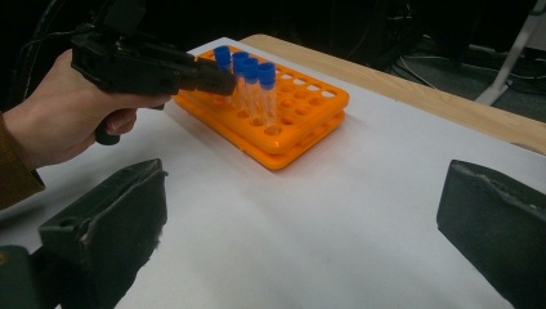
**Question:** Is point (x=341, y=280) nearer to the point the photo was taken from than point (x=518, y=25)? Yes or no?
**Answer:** Yes

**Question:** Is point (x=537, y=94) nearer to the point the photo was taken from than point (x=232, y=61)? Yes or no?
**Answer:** No

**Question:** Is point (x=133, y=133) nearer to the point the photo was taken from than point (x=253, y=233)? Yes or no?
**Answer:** No

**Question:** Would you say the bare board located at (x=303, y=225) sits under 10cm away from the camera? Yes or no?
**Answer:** No

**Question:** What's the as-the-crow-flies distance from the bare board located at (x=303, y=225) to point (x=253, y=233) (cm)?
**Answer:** Just about 4.6cm.

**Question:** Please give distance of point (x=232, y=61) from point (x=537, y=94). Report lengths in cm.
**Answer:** Looks like 177.1cm.

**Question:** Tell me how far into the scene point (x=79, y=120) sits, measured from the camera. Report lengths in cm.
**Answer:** That's 23.6cm.

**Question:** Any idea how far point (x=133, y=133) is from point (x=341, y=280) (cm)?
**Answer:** Straight line: 31.7cm.

